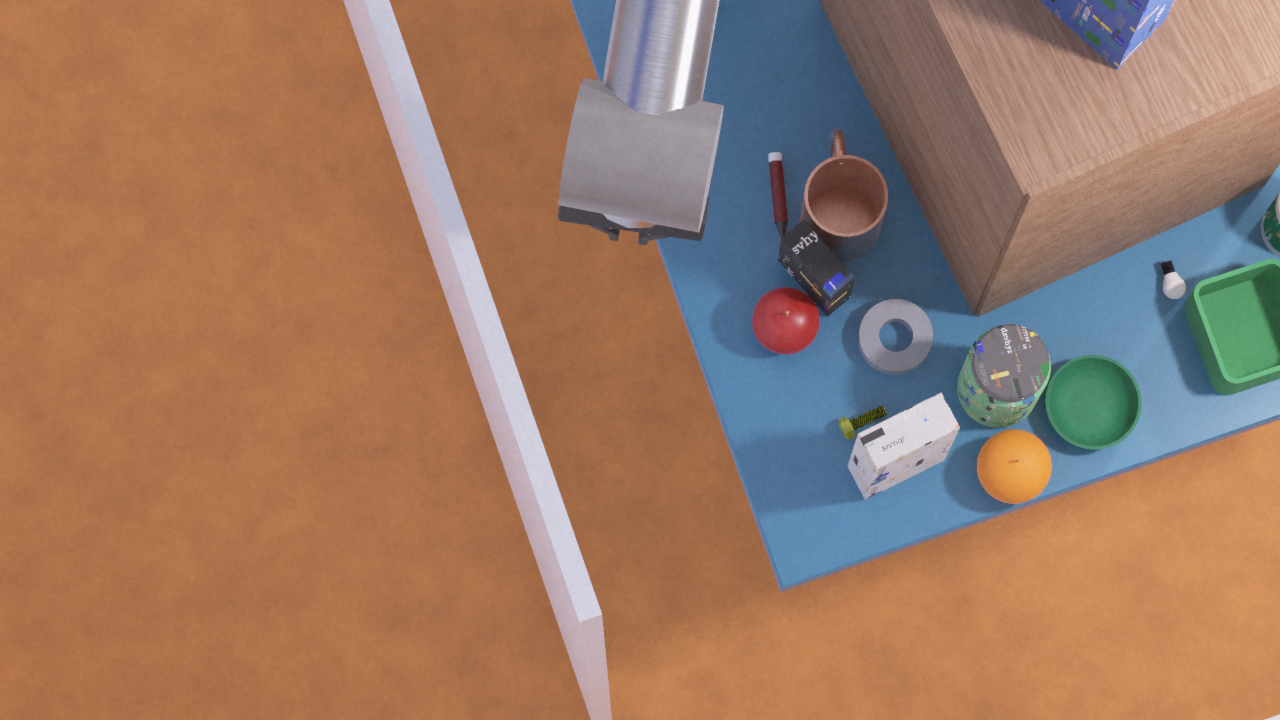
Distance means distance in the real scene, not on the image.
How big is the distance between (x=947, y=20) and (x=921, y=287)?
50.0cm

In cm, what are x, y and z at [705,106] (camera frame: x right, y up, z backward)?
(5.3, 20.6, -303.9)

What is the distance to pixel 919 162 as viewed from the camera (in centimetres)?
344.8

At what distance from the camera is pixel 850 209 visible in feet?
11.63

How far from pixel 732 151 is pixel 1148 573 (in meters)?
0.87

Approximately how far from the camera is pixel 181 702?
162.18 inches

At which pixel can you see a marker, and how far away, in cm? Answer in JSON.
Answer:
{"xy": [778, 191], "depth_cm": 353.8}

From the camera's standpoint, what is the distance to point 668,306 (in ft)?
13.79

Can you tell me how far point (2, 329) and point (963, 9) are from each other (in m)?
1.51

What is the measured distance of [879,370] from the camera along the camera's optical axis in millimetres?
3514

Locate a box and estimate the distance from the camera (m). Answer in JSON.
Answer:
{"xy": [815, 268], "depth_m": 3.441}

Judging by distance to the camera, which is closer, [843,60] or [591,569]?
[843,60]

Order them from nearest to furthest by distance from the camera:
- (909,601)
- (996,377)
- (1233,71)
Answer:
(1233,71), (996,377), (909,601)

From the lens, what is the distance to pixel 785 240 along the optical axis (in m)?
3.45

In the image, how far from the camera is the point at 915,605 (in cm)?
413.8

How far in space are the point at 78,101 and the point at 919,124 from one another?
4.122 ft

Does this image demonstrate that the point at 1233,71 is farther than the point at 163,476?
No

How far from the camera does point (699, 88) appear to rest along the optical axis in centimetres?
304.3

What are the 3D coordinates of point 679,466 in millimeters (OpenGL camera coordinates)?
(44, -119, -4168)
